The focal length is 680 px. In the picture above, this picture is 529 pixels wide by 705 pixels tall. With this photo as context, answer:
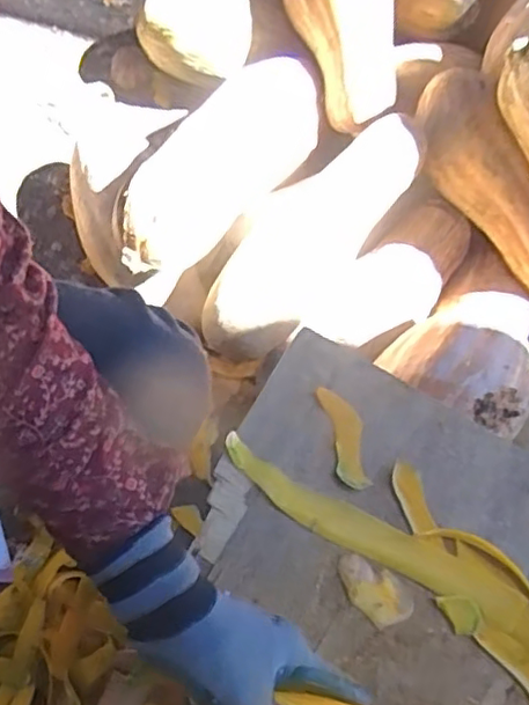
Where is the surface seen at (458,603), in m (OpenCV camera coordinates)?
(0.127, 0.173, 0.465)

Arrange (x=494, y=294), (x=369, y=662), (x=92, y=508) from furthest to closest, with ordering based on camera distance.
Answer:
(x=494, y=294), (x=369, y=662), (x=92, y=508)

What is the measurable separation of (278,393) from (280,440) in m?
0.034

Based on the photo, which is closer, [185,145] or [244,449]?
[244,449]

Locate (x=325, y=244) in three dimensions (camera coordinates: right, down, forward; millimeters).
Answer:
(66, -123, 880)

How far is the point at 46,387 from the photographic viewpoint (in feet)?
1.109

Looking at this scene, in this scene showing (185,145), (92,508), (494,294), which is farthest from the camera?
(185,145)

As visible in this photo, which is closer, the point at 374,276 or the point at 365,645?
the point at 365,645

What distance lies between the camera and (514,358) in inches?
27.36

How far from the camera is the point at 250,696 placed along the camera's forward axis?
337 mm

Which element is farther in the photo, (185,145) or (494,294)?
(185,145)

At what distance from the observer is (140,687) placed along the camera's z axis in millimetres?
418

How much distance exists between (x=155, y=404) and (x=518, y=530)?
26.6 cm

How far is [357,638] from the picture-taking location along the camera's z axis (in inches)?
17.80

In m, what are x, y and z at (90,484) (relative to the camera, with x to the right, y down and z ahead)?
(-0.093, 0.071, 0.343)

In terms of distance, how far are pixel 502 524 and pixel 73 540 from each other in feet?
0.994

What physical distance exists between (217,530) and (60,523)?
14.2cm

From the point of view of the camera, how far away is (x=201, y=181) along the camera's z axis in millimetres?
919

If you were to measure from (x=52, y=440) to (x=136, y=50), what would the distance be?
2.454 ft

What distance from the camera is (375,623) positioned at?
45.6cm

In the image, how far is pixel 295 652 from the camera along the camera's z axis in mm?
370

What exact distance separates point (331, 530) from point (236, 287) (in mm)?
528

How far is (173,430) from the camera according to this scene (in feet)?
1.447
